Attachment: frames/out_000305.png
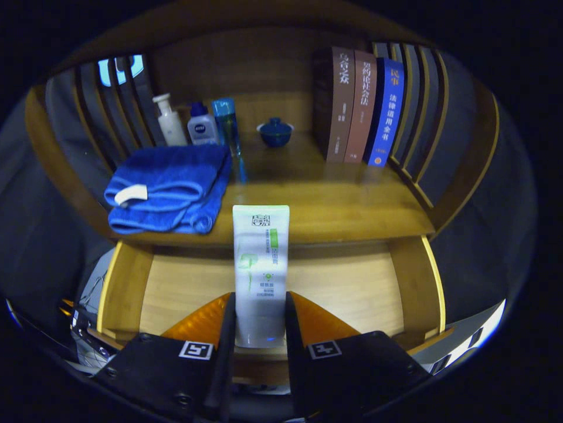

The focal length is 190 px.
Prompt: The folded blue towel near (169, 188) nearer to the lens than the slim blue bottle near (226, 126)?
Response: Yes.

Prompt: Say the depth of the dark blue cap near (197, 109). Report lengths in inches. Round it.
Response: 12 in.

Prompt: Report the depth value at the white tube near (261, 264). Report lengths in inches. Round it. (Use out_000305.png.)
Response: 5 in.

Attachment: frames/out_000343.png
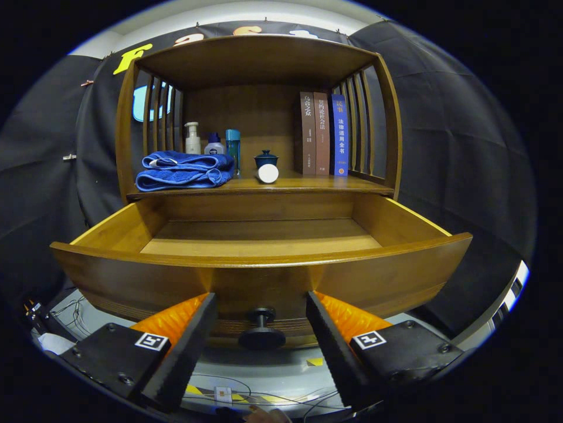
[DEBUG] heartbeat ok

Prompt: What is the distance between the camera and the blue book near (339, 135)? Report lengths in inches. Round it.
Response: 18 in.

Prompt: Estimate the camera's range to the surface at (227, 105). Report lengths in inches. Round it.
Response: 22 in.

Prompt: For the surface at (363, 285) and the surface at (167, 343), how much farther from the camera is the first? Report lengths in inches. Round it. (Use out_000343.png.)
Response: 3 in.

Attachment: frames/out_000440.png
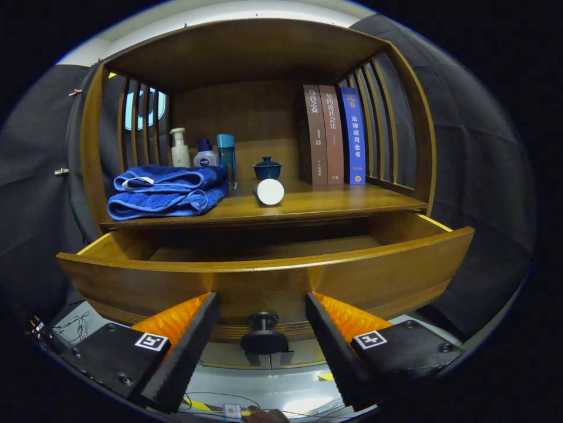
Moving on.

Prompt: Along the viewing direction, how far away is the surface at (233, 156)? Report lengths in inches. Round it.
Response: 16 in.

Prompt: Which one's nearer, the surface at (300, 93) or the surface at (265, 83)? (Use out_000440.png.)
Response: The surface at (300, 93).

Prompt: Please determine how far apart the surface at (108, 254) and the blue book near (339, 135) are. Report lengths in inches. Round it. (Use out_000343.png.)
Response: 21 in.

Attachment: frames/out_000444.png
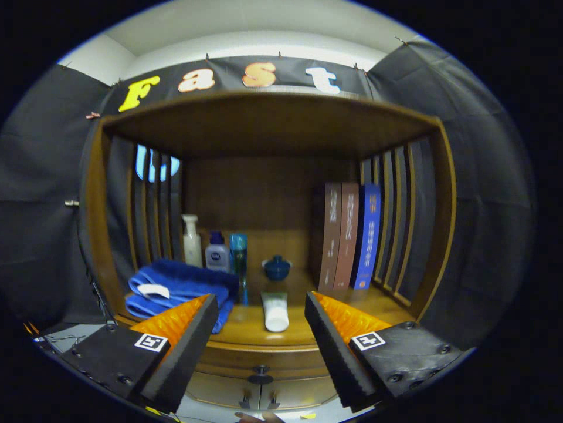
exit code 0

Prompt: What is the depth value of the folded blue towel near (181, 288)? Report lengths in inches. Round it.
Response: 10 in.

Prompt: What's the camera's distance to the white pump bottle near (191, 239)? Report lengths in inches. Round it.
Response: 16 in.

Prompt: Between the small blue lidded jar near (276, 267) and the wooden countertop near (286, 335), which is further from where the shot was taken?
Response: The small blue lidded jar.

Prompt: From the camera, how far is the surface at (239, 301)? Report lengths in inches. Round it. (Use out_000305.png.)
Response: 5 in.

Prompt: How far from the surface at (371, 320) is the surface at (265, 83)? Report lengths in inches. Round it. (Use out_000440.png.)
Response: 26 in.

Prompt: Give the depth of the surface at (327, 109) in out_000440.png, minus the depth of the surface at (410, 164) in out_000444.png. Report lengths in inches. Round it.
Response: 2 in.

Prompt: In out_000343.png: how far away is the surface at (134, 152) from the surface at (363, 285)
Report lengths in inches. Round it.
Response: 47 in.

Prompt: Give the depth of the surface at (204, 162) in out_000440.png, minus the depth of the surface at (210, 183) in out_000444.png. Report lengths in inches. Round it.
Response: -5 in.

